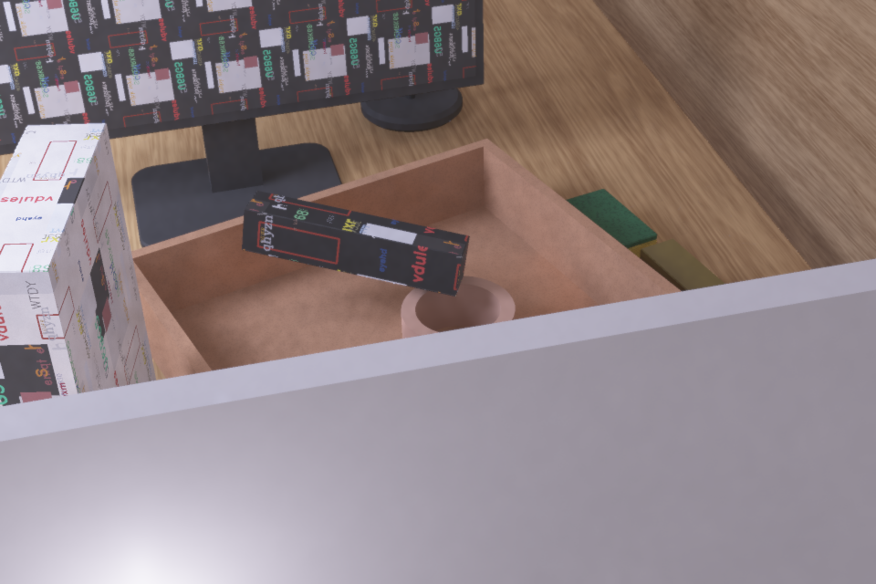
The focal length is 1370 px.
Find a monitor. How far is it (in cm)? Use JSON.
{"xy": [224, 83], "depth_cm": 138.4}
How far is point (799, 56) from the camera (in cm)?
144.7
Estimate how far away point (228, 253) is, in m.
1.30
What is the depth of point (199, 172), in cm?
150.0
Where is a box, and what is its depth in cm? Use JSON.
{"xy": [355, 243], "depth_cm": 121.4}
